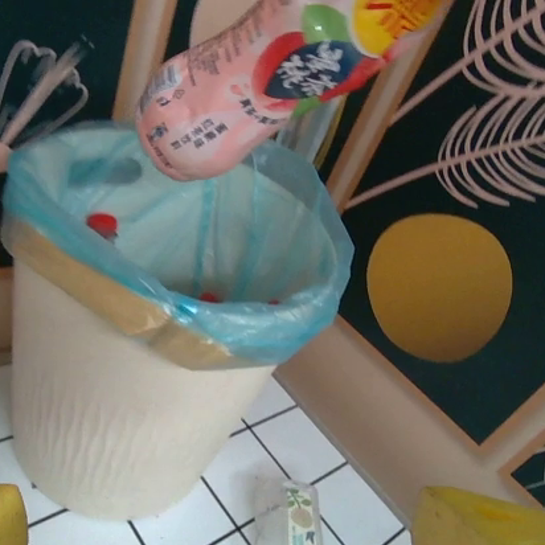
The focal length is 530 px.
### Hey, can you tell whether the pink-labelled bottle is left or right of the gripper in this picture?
Right

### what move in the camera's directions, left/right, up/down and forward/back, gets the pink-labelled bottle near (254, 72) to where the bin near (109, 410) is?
10 cm left, 19 cm down, 14 cm forward

